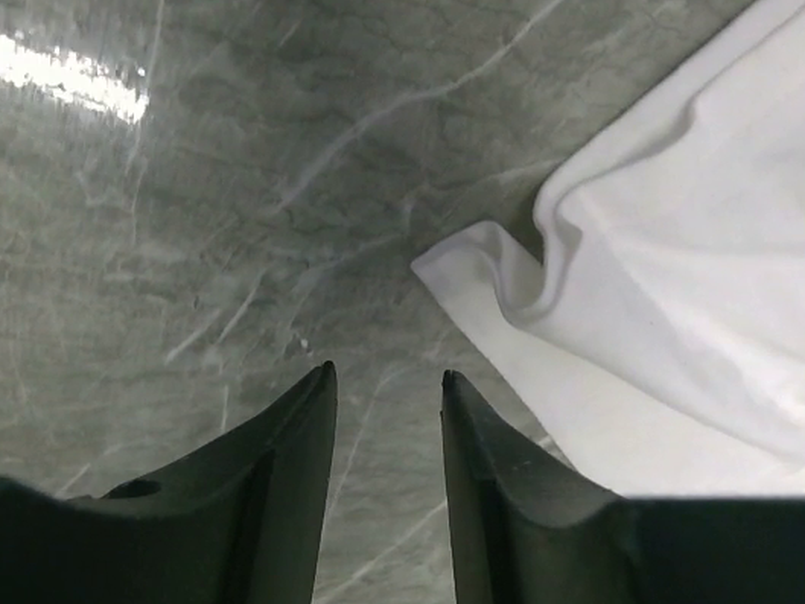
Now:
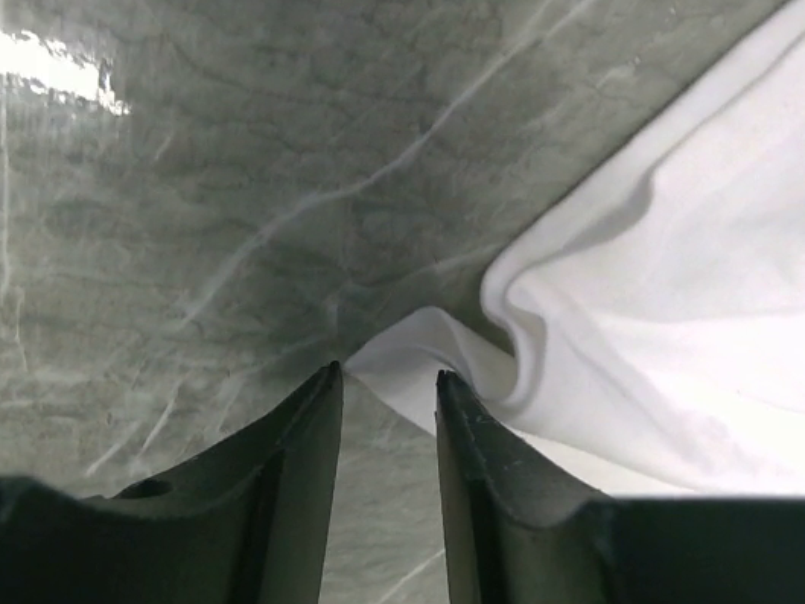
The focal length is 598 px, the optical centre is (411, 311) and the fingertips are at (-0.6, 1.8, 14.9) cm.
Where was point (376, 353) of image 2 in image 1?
[438, 258]
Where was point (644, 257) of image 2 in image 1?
[682, 178]
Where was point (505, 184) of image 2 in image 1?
[568, 101]
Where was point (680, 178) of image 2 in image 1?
[717, 109]
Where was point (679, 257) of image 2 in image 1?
[712, 181]
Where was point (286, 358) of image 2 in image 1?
[360, 256]
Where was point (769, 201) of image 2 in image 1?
[792, 135]
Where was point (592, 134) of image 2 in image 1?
[645, 61]
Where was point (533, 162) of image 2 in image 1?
[593, 81]
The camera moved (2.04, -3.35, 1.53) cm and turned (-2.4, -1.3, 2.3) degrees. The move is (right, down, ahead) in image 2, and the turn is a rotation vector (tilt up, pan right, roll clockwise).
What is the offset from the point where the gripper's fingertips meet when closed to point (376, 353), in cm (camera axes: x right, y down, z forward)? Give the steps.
In image 1: (438, 258)
Lens distortion: small
With the camera's turn undone = (438, 258) rotated by (2.4, 1.3, -2.3) degrees = (449, 231)
Parallax in y = 231 - 353 = -122 px
Pixels from centre = 231 - 311 = -80 px
Depth = (focal length * move down - pixels from centre * move ahead) / parallax = (598 * (-3.35) - (-80) * 1.53) / (-122) = (-2003.3 - (-122.4)) / (-122) = -1880.9 / (-122) = 15.4 cm
Right of the camera = (x - centre x) * depth / focal length = (376 - 411) * 15.4 / 598 = -0.9 cm
Down from the camera = (y - centre y) * depth / focal length = (353 - 311) * 15.4 / 598 = 1.1 cm
Offset = (right, down, depth) - fingertips = (-0.9, 1.1, 15.4) - (-0.6, 1.8, 14.9) = (-0.3, -0.7, 0.5) cm
Would the fingertips close on that exact spot? maybe
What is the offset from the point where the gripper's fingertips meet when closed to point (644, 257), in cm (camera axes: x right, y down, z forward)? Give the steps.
In image 1: (682, 178)
Lens distortion: small
With the camera's turn undone = (682, 178) rotated by (2.4, 1.3, -2.3) degrees = (695, 139)
Parallax in y = 139 - 257 = -118 px
Pixels from centre = 139 - 311 = -172 px
Depth = (focal length * move down - pixels from centre * move ahead) / parallax = (598 * (-3.35) - (-172) * 1.53) / (-118) = (-2003.3 - (-263.16)) / (-118) = -1740.14 / (-118) = 14.7 cm
Right of the camera = (x - centre x) * depth / focal length = (644 - 411) * 14.7 / 598 = 5.7 cm
Down from the camera = (y - centre y) * depth / focal length = (257 - 311) * 14.7 / 598 = -1.3 cm
Offset = (right, down, depth) - fingertips = (5.7, -1.3, 14.7) - (-0.6, 1.8, 14.9) = (6.3, -3.1, -0.2) cm
Would the fingertips close on that exact spot? no
